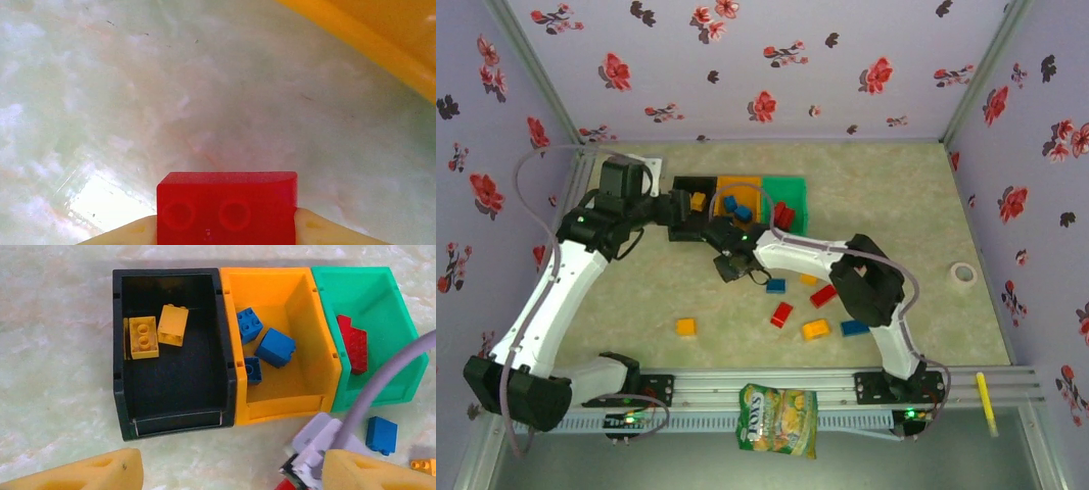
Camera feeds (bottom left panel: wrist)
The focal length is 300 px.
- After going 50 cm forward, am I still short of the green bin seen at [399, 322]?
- no
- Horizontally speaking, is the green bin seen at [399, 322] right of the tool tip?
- yes
